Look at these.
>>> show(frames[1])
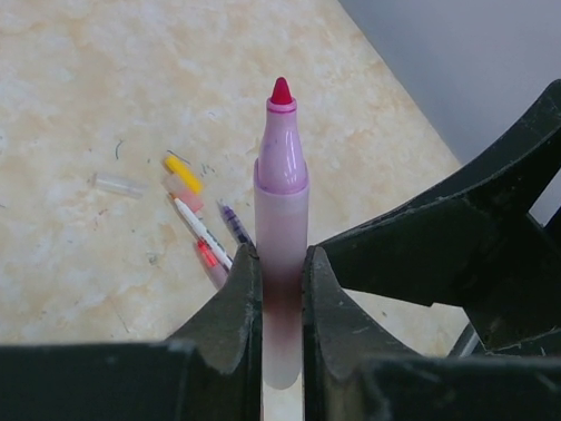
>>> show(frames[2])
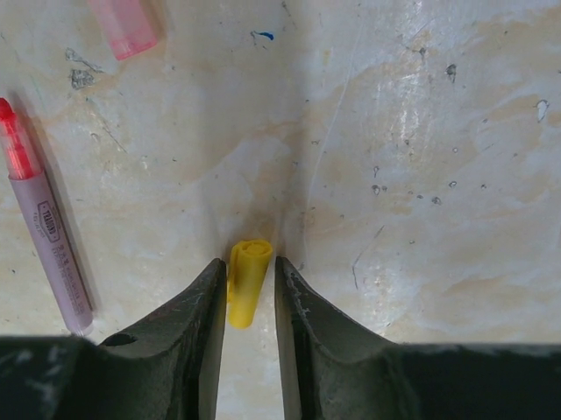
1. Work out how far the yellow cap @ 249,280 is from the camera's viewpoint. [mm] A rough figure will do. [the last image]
142 mm
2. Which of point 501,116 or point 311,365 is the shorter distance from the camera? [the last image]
Point 311,365
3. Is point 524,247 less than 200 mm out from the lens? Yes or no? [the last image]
Yes
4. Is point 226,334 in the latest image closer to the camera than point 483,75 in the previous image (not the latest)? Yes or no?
Yes
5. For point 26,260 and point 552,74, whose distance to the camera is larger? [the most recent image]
Point 26,260
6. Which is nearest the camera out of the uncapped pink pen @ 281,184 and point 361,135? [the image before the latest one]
The uncapped pink pen @ 281,184
